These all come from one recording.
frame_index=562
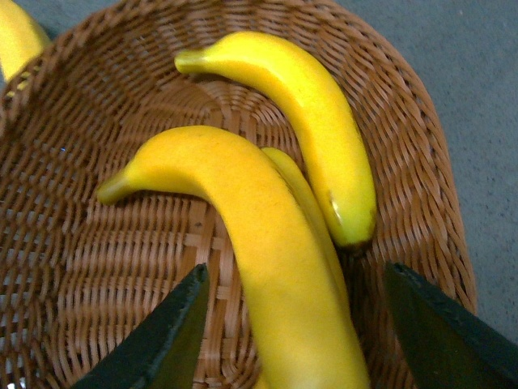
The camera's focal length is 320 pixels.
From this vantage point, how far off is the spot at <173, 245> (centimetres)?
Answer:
It's 20.4cm away.
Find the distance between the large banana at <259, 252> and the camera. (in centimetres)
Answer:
Close to 13.5cm.
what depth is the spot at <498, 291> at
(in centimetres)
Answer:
It's 21.0cm away.
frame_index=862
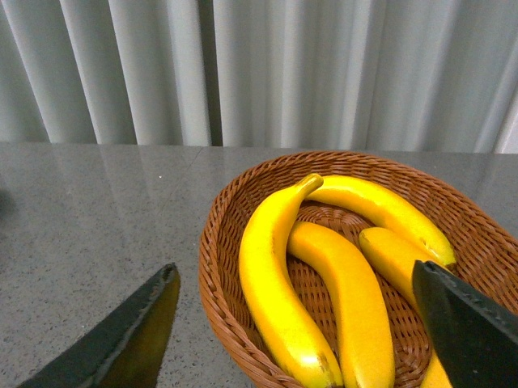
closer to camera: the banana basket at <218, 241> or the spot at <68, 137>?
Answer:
The banana basket at <218, 241> is closer to the camera.
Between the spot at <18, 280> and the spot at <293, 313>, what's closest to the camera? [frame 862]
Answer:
The spot at <293, 313> is nearer.
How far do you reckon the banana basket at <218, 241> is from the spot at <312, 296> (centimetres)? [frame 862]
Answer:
Around 9.8cm, point to point.
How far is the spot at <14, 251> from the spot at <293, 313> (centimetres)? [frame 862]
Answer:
Roughly 32.7cm in a straight line.
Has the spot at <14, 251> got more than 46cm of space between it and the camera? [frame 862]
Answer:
no
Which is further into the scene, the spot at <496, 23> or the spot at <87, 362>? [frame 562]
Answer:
The spot at <496, 23> sits farther back.
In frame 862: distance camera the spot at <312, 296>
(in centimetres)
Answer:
Looks like 29.2cm.
